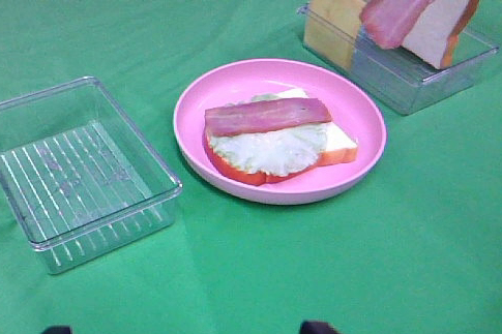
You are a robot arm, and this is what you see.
Question: Give an estimate of the overall length of the bacon strip at [262, 116].
Answer: Around 12.5 cm

Question: From the plate at [237, 82], how far is the bacon strip at [262, 116]?
Answer: Around 8.3 cm

Question: What's the range from the camera to the bacon strip at [262, 116]?
Answer: Around 51.5 cm

Question: At what distance from the camera does the plate appear?
Answer: Around 57.7 cm

